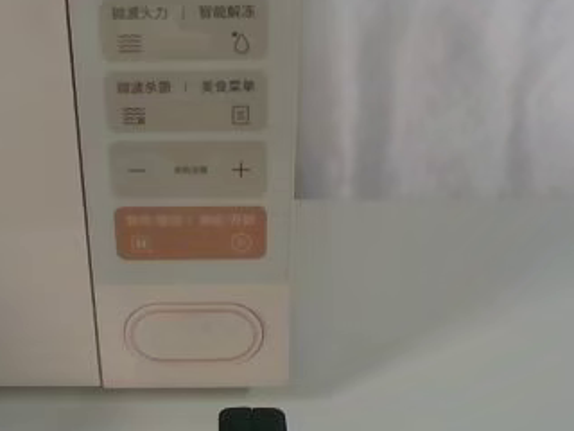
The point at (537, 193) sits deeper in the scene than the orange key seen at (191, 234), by 345 millimetres.
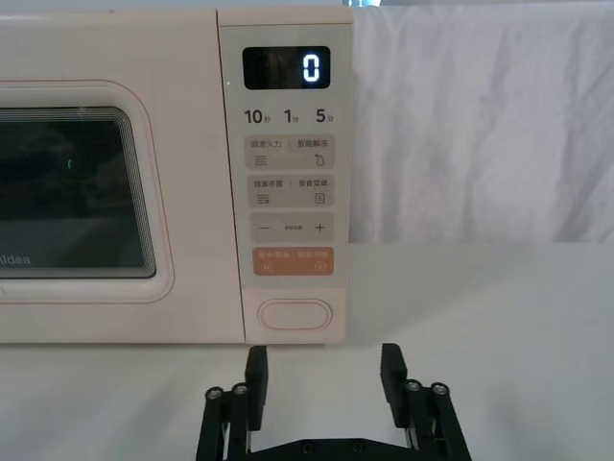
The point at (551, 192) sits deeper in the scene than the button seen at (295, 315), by 265 millimetres.
